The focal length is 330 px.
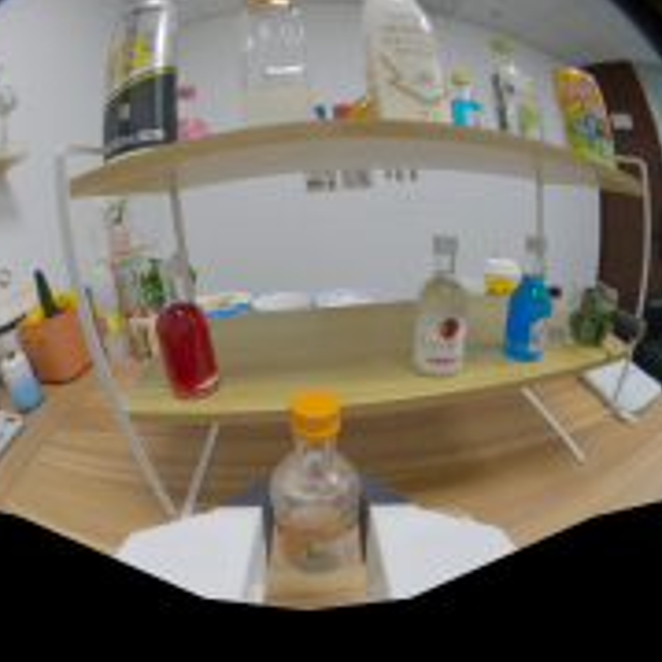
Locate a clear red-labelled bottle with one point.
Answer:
[441, 323]

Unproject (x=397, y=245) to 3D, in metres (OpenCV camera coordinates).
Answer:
(0.432, -0.541, 1.997)

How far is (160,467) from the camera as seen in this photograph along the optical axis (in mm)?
344

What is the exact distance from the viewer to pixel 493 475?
0.31 m

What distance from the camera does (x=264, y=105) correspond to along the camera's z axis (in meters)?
0.16

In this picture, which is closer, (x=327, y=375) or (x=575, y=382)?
(x=327, y=375)

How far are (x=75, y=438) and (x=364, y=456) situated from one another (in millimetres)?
442

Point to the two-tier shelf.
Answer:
(356,149)

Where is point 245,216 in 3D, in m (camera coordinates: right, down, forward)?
(-0.516, -0.706, 1.853)

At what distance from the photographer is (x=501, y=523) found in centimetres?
24.8

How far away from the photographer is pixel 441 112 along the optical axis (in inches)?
6.08

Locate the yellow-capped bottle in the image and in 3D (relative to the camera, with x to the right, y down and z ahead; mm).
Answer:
(316,493), at (-4, 54, 98)

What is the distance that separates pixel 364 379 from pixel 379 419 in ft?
0.71

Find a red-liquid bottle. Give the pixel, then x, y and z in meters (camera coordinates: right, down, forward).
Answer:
(186, 349), at (-0.097, 0.013, 0.203)

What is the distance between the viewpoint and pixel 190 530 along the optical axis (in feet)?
0.24

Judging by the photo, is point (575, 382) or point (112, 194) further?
point (575, 382)

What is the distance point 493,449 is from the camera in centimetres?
34.9

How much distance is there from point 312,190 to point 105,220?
3.926 ft

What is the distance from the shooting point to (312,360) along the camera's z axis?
0.27 meters

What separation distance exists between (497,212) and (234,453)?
7.393ft

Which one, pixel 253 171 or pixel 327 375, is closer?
pixel 327 375

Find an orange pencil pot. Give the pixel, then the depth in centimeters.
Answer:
[57,345], 48.6 centimeters
